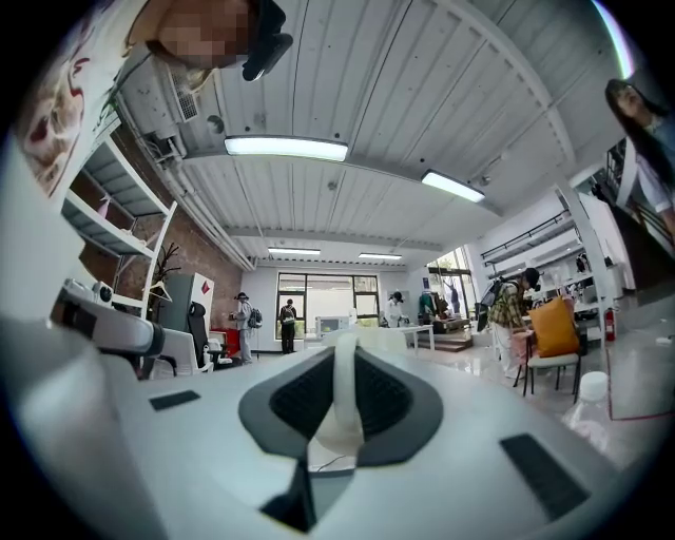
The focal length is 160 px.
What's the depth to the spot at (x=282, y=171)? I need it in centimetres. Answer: 197.9cm, roughly.
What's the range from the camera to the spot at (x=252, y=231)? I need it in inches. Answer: Somewhere near 127.6in.
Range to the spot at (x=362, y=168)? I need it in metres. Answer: 1.751m from the camera.
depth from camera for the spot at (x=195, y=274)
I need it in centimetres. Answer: 164.3cm.
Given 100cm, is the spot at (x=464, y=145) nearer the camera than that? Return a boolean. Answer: False
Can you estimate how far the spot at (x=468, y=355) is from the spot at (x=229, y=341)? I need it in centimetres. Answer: Straight line: 515.7cm.
